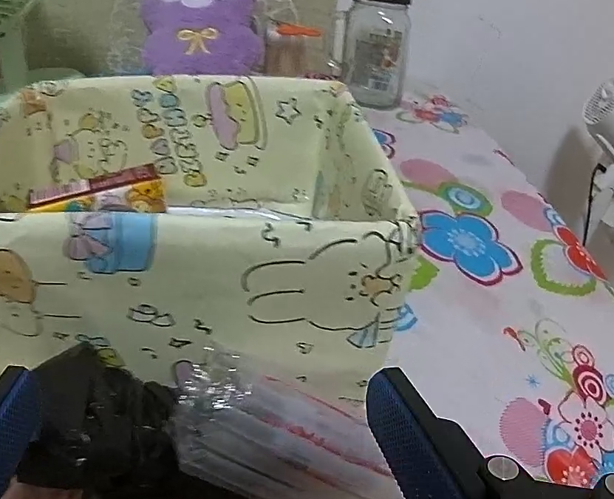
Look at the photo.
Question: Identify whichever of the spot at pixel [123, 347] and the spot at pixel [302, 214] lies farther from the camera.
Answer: spot at pixel [302, 214]

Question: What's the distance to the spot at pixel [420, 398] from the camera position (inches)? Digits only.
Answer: 4.0

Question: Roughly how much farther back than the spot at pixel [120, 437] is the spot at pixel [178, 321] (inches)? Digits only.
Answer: 1.2

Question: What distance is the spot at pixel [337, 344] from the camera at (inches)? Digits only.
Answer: 6.4

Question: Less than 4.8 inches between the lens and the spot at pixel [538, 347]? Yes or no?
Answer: no

